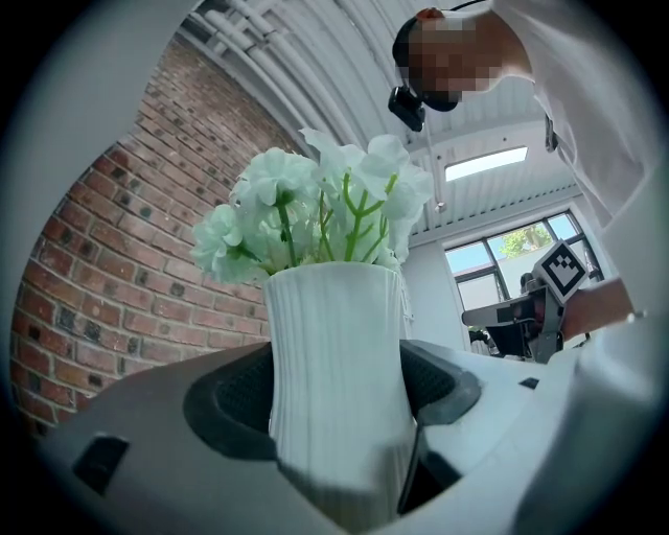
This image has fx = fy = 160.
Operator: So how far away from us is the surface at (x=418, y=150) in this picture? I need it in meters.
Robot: 1.35 m
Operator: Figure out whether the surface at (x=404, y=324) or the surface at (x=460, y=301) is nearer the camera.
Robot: the surface at (x=404, y=324)
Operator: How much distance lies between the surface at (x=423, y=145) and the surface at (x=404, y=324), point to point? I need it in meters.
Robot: 1.89 m
